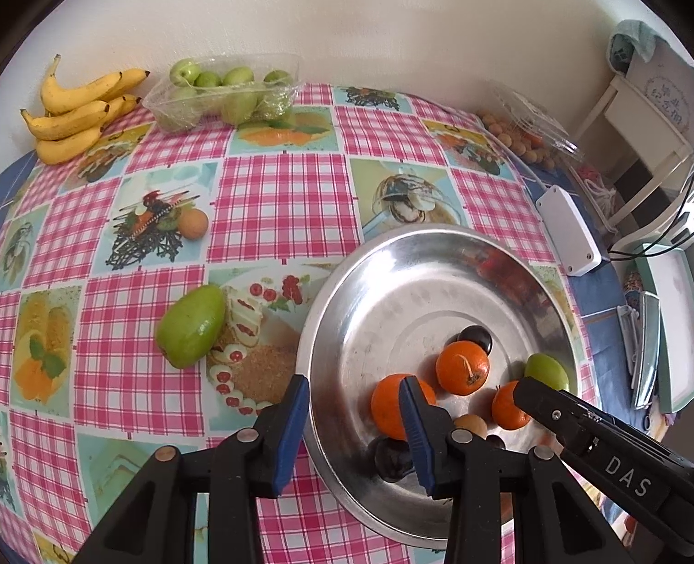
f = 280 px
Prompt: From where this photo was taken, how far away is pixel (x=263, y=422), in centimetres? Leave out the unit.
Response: 8.1

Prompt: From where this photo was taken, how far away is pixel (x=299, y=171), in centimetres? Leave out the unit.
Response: 25.5

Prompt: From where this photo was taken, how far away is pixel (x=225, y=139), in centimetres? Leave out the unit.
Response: 26.1

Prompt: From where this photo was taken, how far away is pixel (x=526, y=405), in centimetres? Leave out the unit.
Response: 12.0

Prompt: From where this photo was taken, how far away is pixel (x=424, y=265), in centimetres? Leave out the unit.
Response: 22.0

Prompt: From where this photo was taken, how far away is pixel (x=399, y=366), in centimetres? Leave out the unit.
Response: 18.8

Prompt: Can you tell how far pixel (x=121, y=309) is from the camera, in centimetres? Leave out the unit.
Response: 16.8

